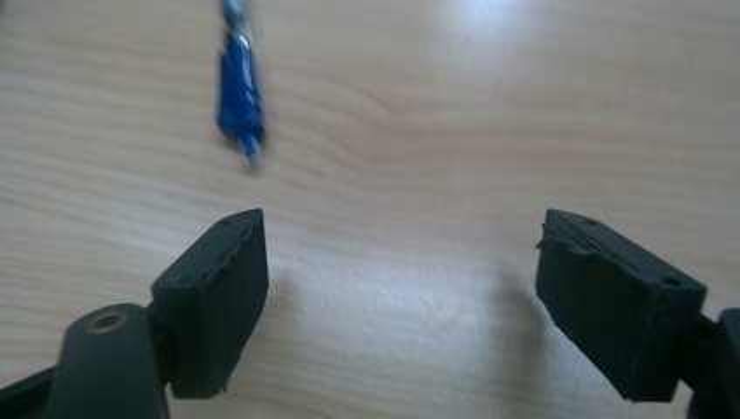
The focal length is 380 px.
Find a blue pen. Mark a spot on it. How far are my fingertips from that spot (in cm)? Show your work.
Where the fingertips would meet: pixel (399, 231), depth ~ 11.2 cm
Blue pen: pixel (239, 102), depth ~ 13.3 cm
Forward = object depth - fingertip depth = 13.3 - 11.2 = 2.1 cm
Right of the fingertips ~ -5.4 cm
Down from the fingertips ~ -4.4 cm
Straight-line distance = sqrt(forward**2 + right**2 + down**2) = sqrt(2.1**2 + (-5.4)**2 + (-4.4)**2) = 7.3 cm
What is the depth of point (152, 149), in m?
0.135
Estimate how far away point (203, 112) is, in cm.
14.4
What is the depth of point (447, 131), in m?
0.139
